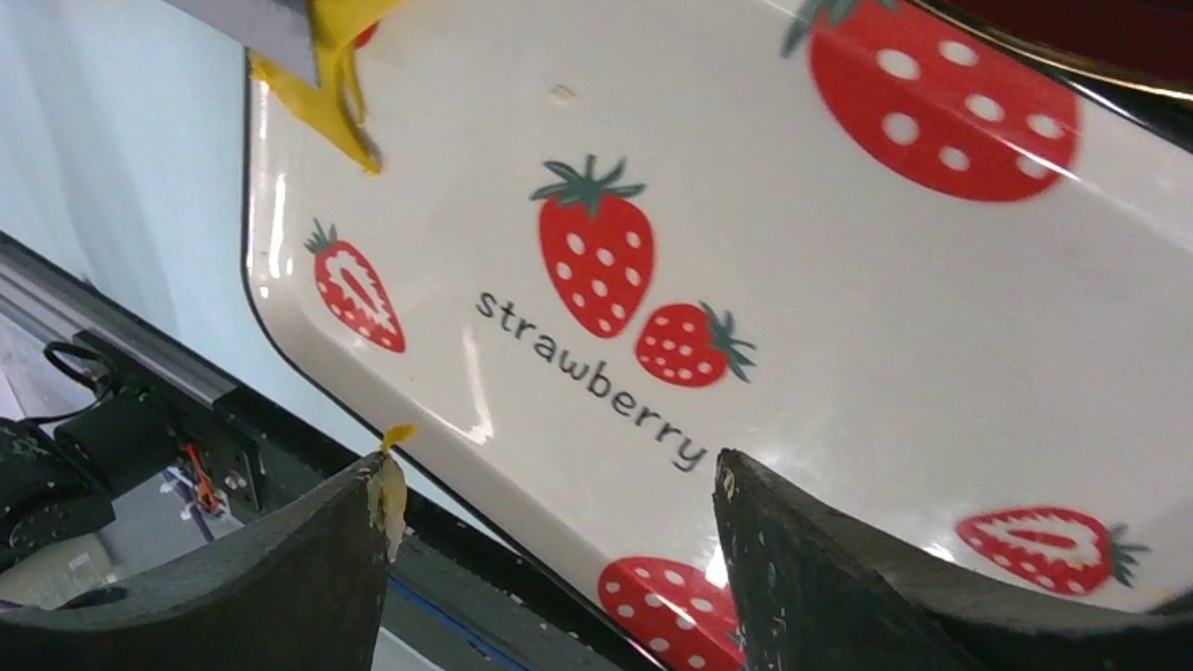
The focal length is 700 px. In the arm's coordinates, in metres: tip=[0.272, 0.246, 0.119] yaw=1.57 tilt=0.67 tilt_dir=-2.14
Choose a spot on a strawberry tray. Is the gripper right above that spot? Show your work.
Strawberry tray: pixel (842, 258)
Going straight down, the gripper lands at: (735, 299)
Offset right in the image ≈ 0.029 m
Offset up in the image ≈ 0.020 m
Image right, in the arm's axes = (cos(yaw), sin(yaw)) = (cos(1.57), sin(1.57)) = (0.001, 1.000)
Image up, in the arm's axes = (-sin(yaw), cos(yaw)) = (-1.000, 0.001)
Move = offset right · image right + offset up · image up = 0.029 · (0.001, 1.000) + 0.020 · (-1.000, 0.001) = (-0.020, 0.029) m
Target = tip + move = (0.272, 0.246) + (-0.020, 0.029) = (0.252, 0.275) m
Length of the move = √((-0.020)² + 0.029²) = 0.035 m
Lined up (within 0.02 m)? 0.035 ≥ 0.02, so no
